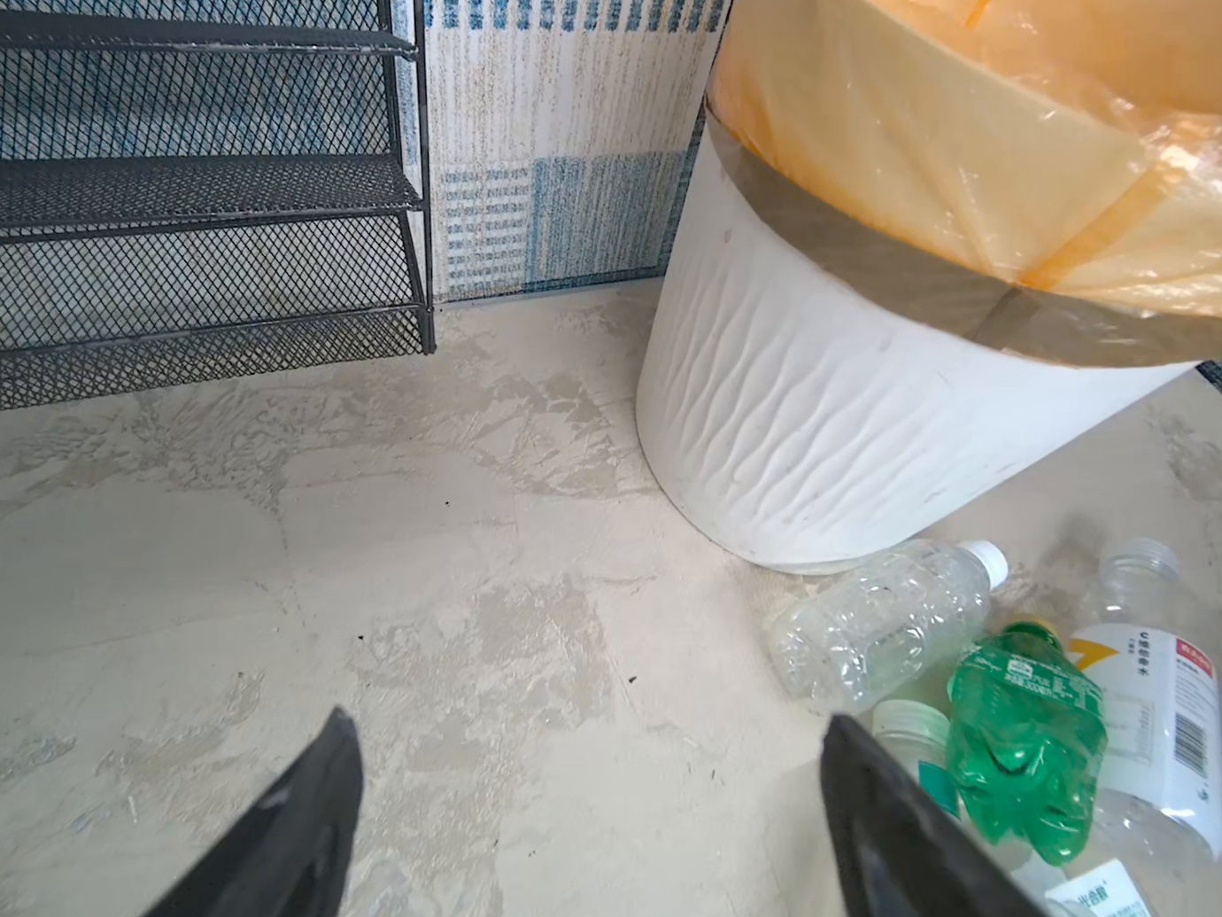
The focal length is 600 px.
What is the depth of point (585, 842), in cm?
30.0
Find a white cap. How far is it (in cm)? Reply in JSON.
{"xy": [980, 549], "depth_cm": 38.3}
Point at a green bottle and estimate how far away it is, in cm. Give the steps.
Location: (1027, 738)
Edges: (949, 740), (1105, 745)
Size in pixels = sqrt((1105 - 949)^2 + (745 - 740)^2) = 156 px
Actual size ≈ 7.7 cm
Distance = focal length * actual size / size in pixels = 600 * 7.7 / 156 = 29.6 cm
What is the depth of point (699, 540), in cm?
40.3
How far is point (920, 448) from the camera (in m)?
0.263
